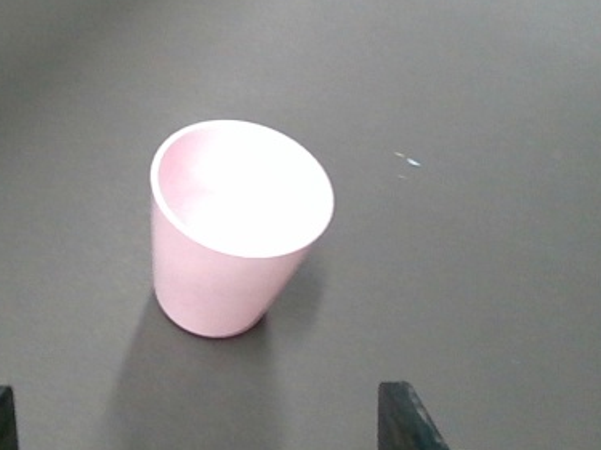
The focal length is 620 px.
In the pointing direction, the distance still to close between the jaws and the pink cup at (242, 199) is 0.14 meters.
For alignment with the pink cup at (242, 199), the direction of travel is right.
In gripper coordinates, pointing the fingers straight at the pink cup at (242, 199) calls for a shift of 0.01 meters to the right and 0.05 meters up.
